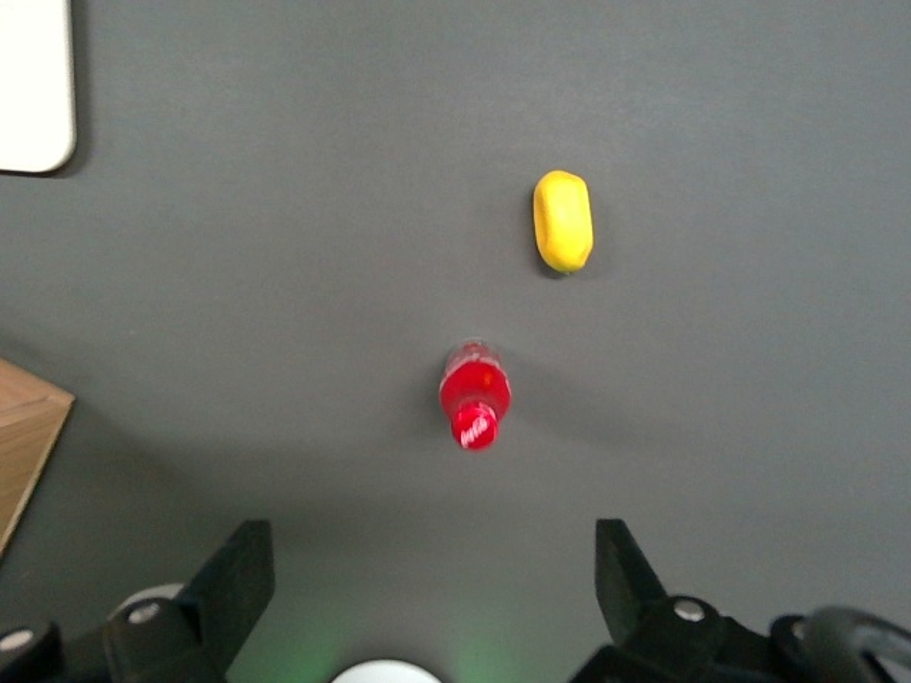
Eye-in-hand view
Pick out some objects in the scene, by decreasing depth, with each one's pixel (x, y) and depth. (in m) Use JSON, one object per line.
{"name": "white tray", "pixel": [37, 130], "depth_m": 0.470}
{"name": "wooden box", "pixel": [33, 411], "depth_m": 0.464}
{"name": "yellow toy fruit", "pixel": [564, 228], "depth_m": 0.441}
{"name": "red bottle", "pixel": [474, 386], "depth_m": 0.360}

